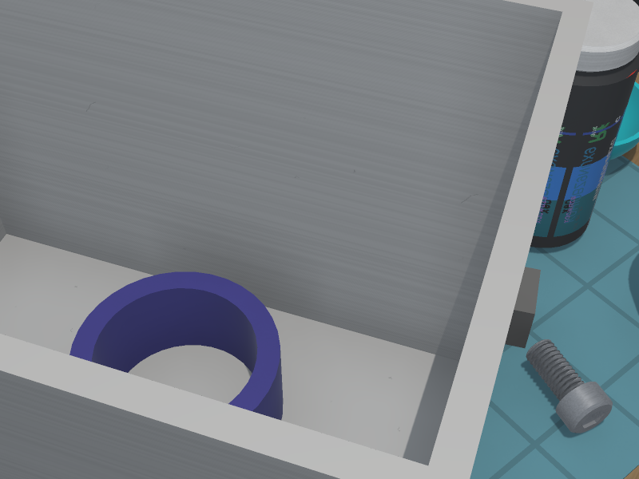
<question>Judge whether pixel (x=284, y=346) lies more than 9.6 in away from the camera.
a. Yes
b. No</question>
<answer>a</answer>
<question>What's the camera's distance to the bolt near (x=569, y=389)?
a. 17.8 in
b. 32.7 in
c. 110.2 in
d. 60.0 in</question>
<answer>a</answer>
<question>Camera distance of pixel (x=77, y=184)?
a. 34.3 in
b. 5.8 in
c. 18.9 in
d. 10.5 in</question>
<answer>c</answer>
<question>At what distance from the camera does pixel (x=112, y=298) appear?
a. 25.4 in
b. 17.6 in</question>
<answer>b</answer>
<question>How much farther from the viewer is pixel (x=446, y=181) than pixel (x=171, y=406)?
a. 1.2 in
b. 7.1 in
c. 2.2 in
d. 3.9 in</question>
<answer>b</answer>
